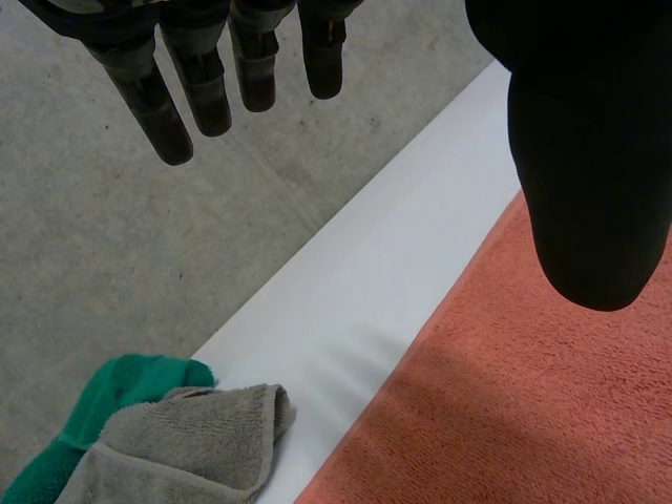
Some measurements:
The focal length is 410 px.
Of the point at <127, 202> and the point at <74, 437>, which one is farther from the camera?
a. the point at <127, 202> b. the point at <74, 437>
a.
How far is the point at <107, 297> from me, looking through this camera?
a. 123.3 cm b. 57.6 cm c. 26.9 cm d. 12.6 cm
b.
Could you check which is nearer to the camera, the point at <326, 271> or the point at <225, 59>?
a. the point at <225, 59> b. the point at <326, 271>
b.
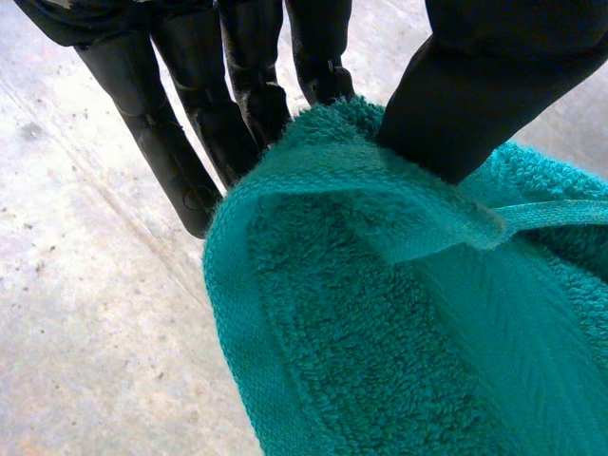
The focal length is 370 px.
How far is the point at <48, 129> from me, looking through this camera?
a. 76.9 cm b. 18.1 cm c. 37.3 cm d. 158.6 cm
a.
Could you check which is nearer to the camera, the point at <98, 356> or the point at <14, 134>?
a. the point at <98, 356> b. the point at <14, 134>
a.
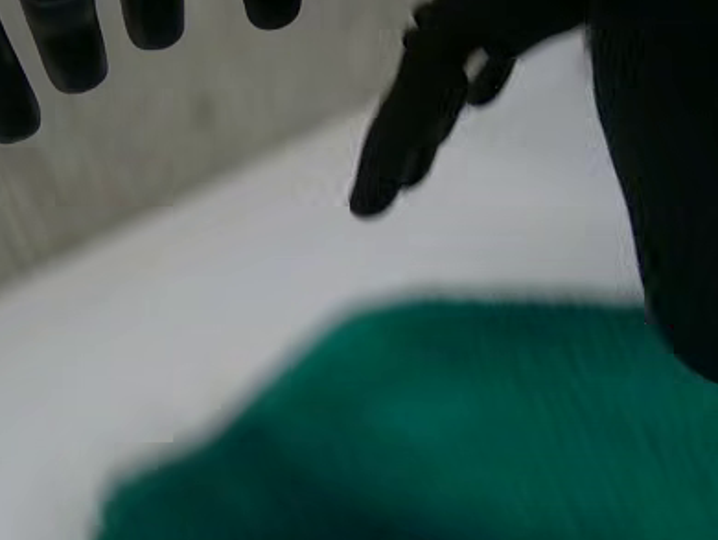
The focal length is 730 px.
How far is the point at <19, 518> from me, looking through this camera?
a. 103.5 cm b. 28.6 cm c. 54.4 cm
b.
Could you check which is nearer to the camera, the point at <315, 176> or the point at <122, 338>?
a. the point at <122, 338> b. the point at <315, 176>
a.
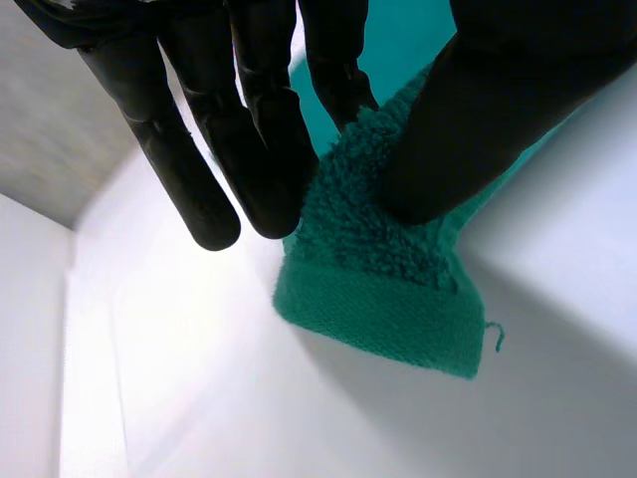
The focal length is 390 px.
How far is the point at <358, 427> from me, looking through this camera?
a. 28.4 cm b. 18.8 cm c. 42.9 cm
b.
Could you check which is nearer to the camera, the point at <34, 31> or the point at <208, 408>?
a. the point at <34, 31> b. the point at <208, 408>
b.
